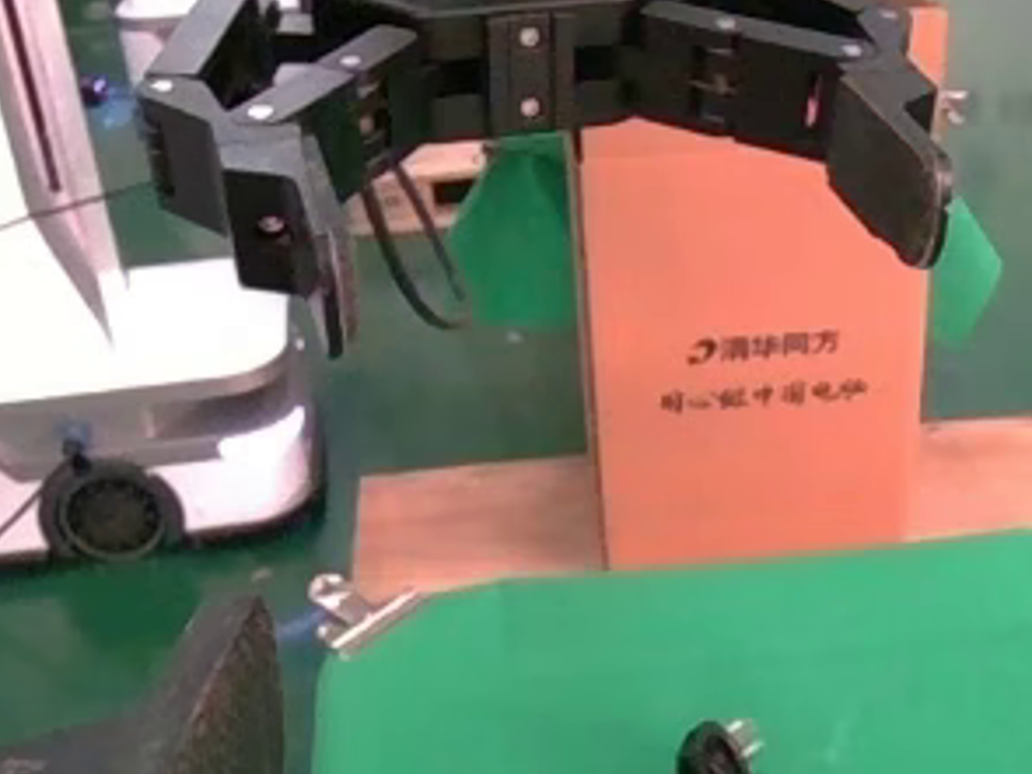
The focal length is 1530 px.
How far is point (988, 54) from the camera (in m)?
3.598
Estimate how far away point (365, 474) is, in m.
2.356
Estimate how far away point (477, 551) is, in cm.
210.1
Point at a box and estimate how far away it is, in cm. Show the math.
Position in the image: (757, 306)
Endpoints: (590, 347), (925, 330)
Apparent span = sqrt((925 - 590)^2 + (347 - 330)^2) = 335 px
True span: about 39.1 cm
Depth = focal length * true span / apparent span = 1530 * 39.1 / 335 = 178.6 cm
